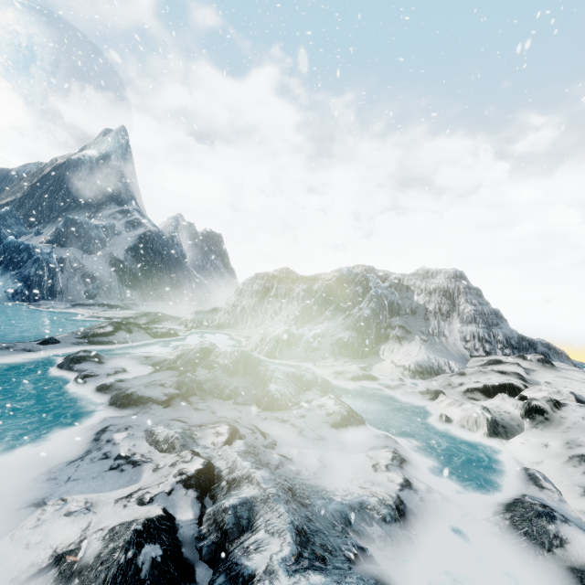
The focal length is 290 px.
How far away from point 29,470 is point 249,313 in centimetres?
1773

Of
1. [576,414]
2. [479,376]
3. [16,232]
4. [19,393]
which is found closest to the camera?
[576,414]

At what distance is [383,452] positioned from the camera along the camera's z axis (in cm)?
575

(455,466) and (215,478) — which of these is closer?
(215,478)

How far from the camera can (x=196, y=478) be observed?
4.01m

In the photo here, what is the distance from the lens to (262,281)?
2389 centimetres

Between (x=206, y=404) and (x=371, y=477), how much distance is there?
409 cm

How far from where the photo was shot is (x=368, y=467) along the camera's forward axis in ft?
17.3

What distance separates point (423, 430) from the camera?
779cm

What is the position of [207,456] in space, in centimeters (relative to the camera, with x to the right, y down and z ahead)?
(-135, 263, 468)

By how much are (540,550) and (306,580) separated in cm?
332

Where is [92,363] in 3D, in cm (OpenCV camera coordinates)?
(-657, 233, 962)

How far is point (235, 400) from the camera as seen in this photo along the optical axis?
24.7 ft

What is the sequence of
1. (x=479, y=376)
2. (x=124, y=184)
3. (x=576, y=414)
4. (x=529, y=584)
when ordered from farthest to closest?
(x=124, y=184) → (x=479, y=376) → (x=576, y=414) → (x=529, y=584)

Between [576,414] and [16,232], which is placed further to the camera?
[16,232]

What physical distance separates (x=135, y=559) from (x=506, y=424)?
827 cm

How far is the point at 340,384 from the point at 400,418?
2.48 m

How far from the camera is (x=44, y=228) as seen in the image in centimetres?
4328

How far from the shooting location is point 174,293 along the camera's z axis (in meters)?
39.7

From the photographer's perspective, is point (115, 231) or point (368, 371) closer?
point (368, 371)

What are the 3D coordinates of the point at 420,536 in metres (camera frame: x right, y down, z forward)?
(1.73, 3.30, 3.96)

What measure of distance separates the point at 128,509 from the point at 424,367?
1172cm

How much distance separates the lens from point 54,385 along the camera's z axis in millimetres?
8469
